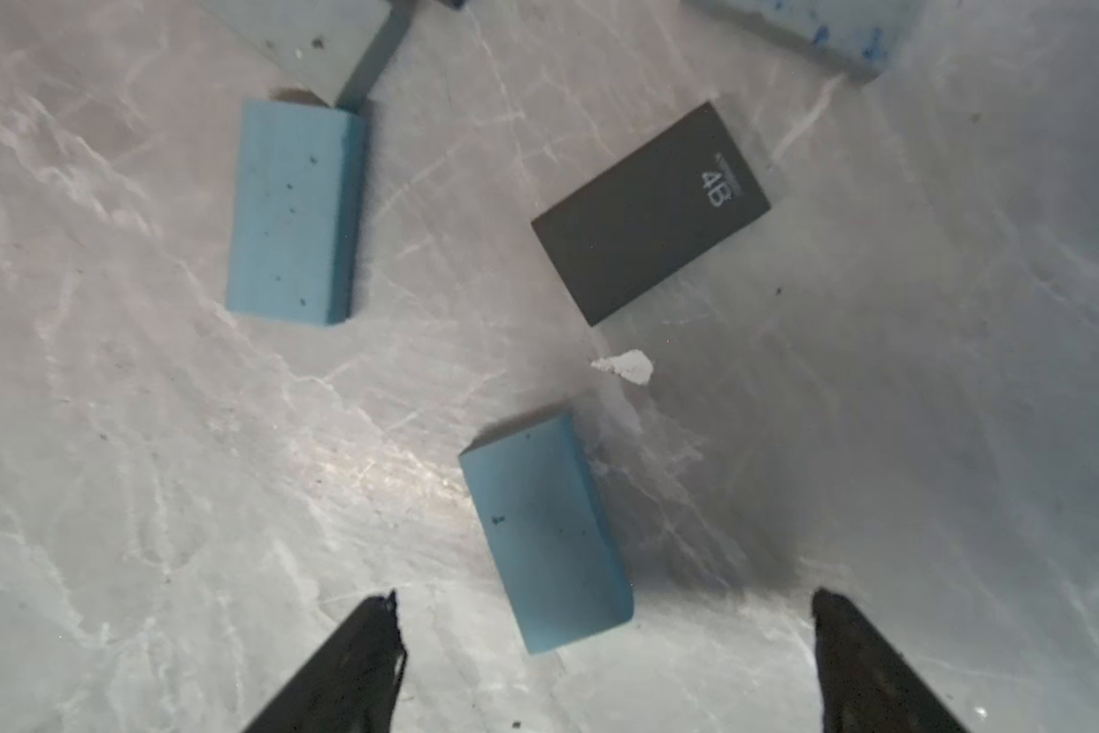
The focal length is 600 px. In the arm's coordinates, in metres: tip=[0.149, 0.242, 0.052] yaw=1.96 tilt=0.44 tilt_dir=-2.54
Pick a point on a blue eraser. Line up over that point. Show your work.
Blue eraser: pixel (526, 470)
Where the gripper would land: (627, 519)
Error right in the picture ≈ -0.022 m
Error up in the picture ≈ 0.013 m
Picture right, in the arm's axes = (cos(yaw), sin(yaw)) = (cos(1.96), sin(1.96)) = (-0.379, 0.925)
Picture up, in the arm's axes = (-sin(yaw), cos(yaw)) = (-0.925, -0.379)
Move = error right × picture right + error up × picture up = -0.022 × (-0.379, 0.925) + 0.013 × (-0.925, -0.379) = (-0.004, -0.025) m
New position = tip + move = (0.149, 0.242) + (-0.004, -0.025) = (0.145, 0.217) m
Length of the move = √((-0.004)² + (-0.025)²) = 0.025 m
Already lined up (within 0.02 m)? 0.025 ≥ 0.02, so no
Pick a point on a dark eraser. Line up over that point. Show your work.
Dark eraser: pixel (680, 194)
Where the gripper would land: (627, 519)
Error right in the picture ≈ 0.011 m
Error up in the picture ≈ 0.068 m
Picture right, in the arm's axes = (cos(yaw), sin(yaw)) = (cos(1.96), sin(1.96)) = (-0.379, 0.925)
Picture up, in the arm's axes = (-sin(yaw), cos(yaw)) = (-0.925, -0.379)
Move = error right × picture right + error up × picture up = 0.011 × (-0.379, 0.925) + 0.068 × (-0.925, -0.379) = (-0.067, -0.016) m
New position = tip + move = (0.149, 0.242) + (-0.067, -0.016) = (0.082, 0.226) m
Length of the move = √((-0.067)² + (-0.016)²) = 0.069 m
Already lined up (within 0.02 m)? 0.069 ≥ 0.02, so no
